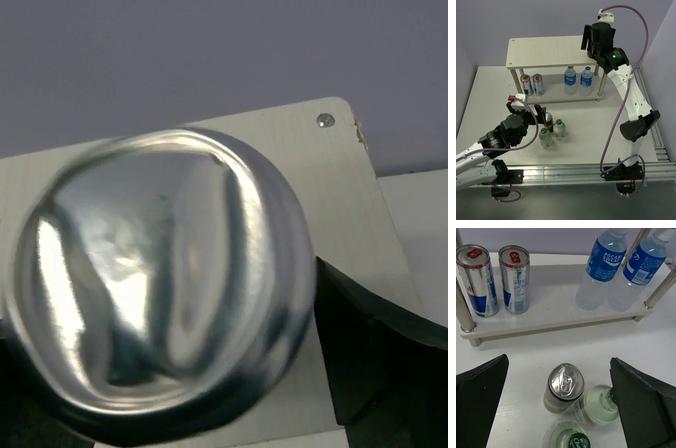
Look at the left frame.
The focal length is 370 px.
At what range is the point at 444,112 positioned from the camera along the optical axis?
481mm

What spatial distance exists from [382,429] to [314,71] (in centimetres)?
39.6

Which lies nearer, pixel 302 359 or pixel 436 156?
pixel 302 359

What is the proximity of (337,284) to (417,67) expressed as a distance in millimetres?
403

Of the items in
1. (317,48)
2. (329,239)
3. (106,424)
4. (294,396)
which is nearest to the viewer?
(106,424)

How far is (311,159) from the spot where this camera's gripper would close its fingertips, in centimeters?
11.6

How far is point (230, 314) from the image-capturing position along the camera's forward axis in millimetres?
83

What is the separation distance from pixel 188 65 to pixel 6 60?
178 mm

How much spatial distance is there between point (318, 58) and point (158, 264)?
0.374 m

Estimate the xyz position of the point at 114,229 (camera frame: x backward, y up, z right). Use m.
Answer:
(-0.088, -0.001, -0.026)

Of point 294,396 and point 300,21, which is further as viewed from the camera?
point 300,21

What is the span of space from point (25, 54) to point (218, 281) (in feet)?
1.235

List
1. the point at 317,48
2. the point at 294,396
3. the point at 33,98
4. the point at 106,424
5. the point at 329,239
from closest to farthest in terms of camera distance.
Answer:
the point at 106,424 < the point at 294,396 < the point at 329,239 < the point at 317,48 < the point at 33,98

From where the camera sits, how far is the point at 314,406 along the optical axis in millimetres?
176

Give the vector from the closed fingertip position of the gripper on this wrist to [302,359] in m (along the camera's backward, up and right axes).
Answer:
(-0.036, -0.051, 0.039)

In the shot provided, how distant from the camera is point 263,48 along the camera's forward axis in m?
0.370

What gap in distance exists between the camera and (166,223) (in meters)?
0.089

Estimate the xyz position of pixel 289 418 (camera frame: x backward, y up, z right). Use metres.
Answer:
(-0.176, -0.094, 0.032)

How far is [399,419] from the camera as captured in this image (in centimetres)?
6.8

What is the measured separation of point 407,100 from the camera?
0.456 meters

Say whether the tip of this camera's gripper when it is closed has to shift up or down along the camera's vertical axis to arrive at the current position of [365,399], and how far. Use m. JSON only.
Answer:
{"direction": "down", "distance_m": 0.023}

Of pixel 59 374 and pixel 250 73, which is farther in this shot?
pixel 250 73

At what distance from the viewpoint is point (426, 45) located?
1.251 ft

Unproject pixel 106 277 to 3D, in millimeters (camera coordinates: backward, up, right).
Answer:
(-84, -12, -27)

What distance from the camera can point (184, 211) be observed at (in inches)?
3.57

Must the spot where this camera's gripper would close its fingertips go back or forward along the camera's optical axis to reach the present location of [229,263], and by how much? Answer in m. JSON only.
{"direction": "back", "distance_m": 0.062}

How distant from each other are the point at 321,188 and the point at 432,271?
16.11 inches
